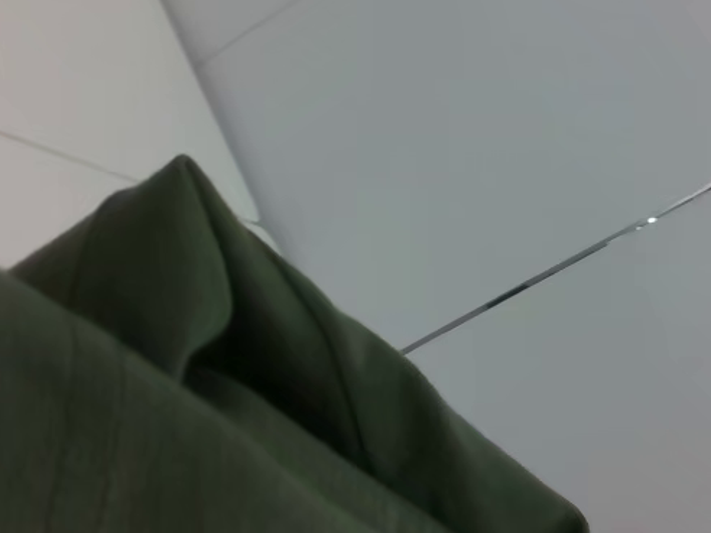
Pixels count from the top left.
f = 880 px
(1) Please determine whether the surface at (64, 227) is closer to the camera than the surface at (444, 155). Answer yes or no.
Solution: Yes
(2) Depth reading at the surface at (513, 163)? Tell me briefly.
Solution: About 80.8 centimetres.
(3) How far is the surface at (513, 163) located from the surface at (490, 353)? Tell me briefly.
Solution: Close to 17.5 centimetres.
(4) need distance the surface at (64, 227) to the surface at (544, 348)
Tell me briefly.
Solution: 44.4 centimetres
